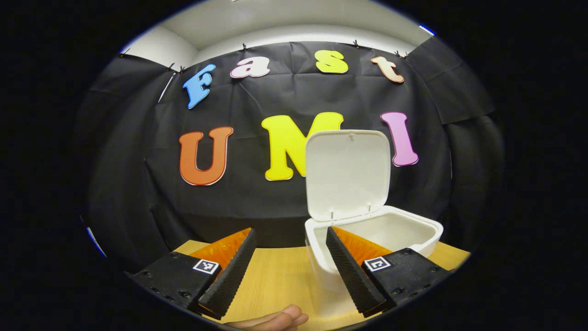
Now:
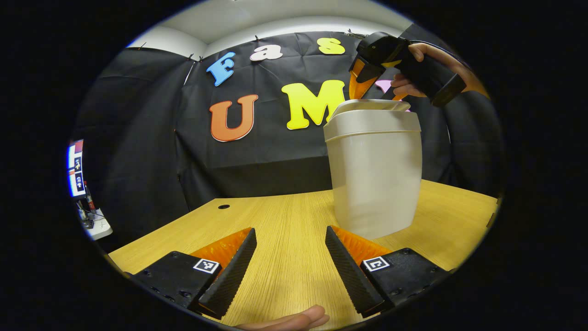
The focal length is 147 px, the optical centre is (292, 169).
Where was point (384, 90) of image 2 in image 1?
[390, 126]
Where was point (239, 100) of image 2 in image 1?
[211, 133]
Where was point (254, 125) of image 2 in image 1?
[227, 169]
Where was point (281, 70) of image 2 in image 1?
[264, 93]
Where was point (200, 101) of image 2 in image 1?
[171, 127]
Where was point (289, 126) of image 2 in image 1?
[268, 175]
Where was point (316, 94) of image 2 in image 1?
[305, 134]
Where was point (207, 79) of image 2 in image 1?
[183, 97]
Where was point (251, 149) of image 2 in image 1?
[222, 199]
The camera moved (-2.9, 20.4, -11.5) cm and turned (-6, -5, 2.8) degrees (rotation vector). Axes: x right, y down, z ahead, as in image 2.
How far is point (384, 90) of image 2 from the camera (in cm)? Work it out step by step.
In image 1: (390, 126)
Lens distortion: too large to triangulate
Estimated depth ≈ 57.9 cm
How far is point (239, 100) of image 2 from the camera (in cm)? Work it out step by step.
In image 1: (211, 133)
Lens distortion: too large to triangulate
Estimated depth ≈ 68.7 cm
